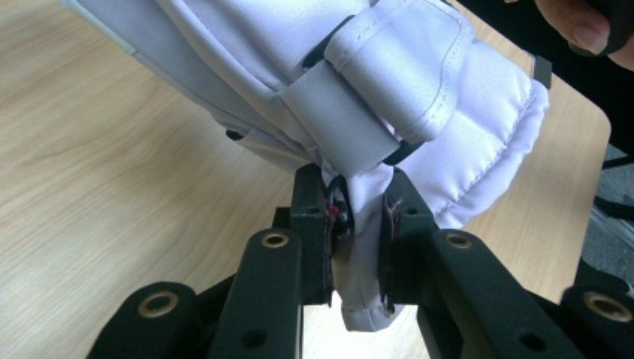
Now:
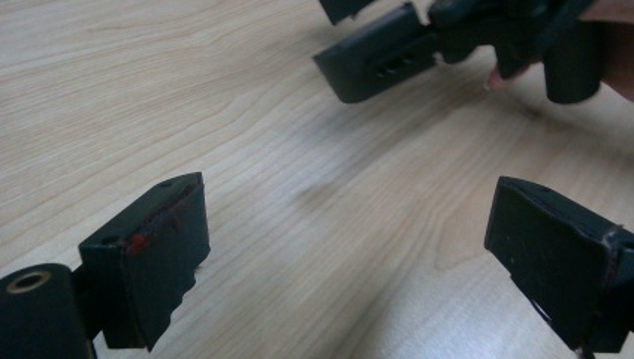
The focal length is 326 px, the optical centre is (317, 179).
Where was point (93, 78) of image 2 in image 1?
[52, 226]
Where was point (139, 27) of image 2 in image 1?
[77, 148]
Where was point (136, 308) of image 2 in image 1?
on the gripper
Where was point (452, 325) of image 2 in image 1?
out of view
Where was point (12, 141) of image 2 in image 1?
[0, 319]
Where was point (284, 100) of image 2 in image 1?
[233, 212]
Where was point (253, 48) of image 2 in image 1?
[195, 153]
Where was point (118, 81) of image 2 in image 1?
[78, 224]
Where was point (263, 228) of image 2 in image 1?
hidden
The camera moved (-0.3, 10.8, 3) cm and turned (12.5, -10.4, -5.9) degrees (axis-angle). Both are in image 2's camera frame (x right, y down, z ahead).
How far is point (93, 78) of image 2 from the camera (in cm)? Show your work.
Same point in image 1: (52, 226)
Lens distortion: small
Corrected for the turn = (52, 226) rotated by (-12.5, 10.4, 5.9) degrees = (123, 268)
Parallax in y = 268 - 78 = 190 px
Pixels from centre = 268 - 179 = 89 px
Depth = (focal length * move down - pixels from centre * move ahead) / parallax = (326 * 10.8 - 89 * 3) / 190 = (3520.8 - 267) / 190 = 3253.8 / 190 = 17.1 cm
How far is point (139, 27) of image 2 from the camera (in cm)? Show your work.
Same point in image 1: (77, 148)
Lens distortion: small
Corrected for the turn = (77, 148) rotated by (-12.5, 10.4, 5.9) degrees = (159, 200)
Parallax in y = 200 - 27 = 173 px
Pixels from centre = 200 - 179 = 21 px
Depth = (focal length * move down - pixels from centre * move ahead) / parallax = (326 * 10.8 - 21 * 3) / 173 = (3520.8 - 63) / 173 = 3457.8 / 173 = 20.0 cm
